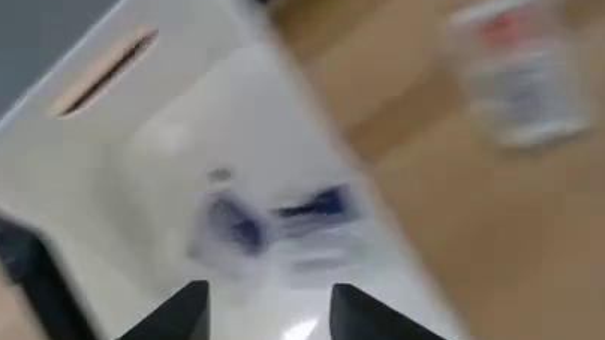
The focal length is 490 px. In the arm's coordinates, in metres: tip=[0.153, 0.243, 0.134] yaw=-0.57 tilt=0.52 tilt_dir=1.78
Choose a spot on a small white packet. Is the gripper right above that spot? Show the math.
Small white packet: pixel (508, 44)
Going straight down, the gripper lands at: (358, 271)
Gap right in the picture ≈ 0.063 m
Gap up in the picture ≈ 0.095 m
Picture right, in the arm's axes = (cos(yaw), sin(yaw)) = (cos(-0.57), sin(-0.57)) = (0.842, -0.540)
Picture up, in the arm's axes = (-sin(yaw), cos(yaw)) = (0.540, 0.842)
Move = gap right × picture right + gap up × picture up = 0.063 × (0.842, -0.540) + 0.095 × (0.540, 0.842) = (0.104, 0.046) m
Goal = tip + move = (0.153, 0.243) + (0.104, 0.046) = (0.257, 0.289) m
Distance to move = √(0.104² + 0.046²) = 0.114 m
Lined up (within 0.02 m)? 0.114 ≥ 0.02, so no
